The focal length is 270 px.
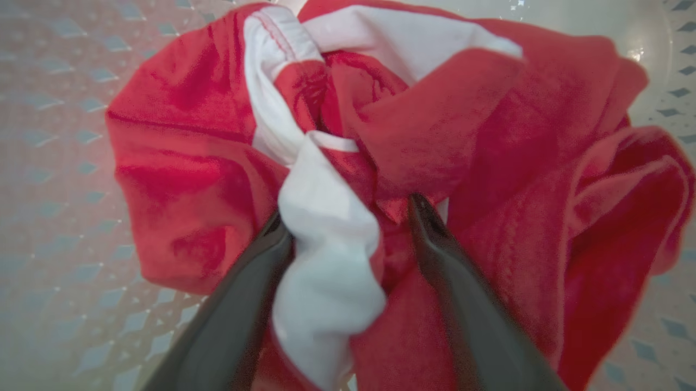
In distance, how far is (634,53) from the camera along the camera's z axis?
0.133 meters

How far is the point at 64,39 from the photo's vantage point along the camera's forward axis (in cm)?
15.9

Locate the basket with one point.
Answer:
[55,136]

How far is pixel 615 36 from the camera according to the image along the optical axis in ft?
0.437

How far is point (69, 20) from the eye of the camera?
6.43 inches

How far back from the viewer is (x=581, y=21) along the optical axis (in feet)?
0.438

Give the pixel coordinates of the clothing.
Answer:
(489,163)
